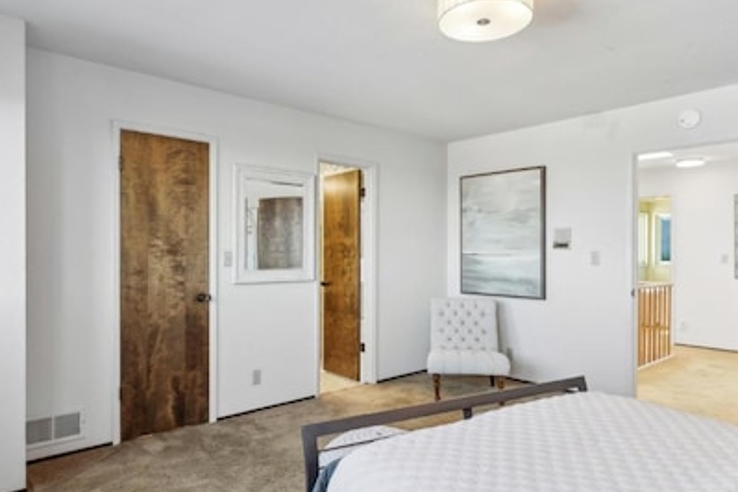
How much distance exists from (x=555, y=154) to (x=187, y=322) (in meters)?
3.38

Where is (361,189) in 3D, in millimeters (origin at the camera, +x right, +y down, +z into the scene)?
(-75, -520, 4841)

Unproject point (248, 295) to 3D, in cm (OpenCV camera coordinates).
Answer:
(-92, 38, 392)

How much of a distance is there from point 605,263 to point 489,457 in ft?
10.7

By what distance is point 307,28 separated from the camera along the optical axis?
2.71 metres

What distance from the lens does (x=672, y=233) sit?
6.96 m

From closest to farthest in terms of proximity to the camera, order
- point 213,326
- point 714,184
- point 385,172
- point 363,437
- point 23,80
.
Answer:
point 363,437 → point 23,80 → point 213,326 → point 385,172 → point 714,184

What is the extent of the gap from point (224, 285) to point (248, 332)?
415 mm

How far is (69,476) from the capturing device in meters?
2.76

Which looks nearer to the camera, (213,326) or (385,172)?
(213,326)

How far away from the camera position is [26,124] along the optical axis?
2954 millimetres

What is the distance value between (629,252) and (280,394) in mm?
3000

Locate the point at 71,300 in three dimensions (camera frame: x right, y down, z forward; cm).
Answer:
(-181, 33, 310)

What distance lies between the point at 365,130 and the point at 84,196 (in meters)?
2.46

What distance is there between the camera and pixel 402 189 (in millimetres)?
5061

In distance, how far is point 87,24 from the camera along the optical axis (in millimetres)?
2695

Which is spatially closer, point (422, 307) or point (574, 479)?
point (574, 479)

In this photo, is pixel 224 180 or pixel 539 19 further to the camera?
pixel 224 180

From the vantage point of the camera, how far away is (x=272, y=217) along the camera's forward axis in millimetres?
4087

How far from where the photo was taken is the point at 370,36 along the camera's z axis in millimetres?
2805

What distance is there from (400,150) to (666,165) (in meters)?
3.88

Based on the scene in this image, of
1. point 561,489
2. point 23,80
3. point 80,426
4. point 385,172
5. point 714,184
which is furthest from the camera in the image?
point 714,184

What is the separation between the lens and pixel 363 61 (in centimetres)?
318
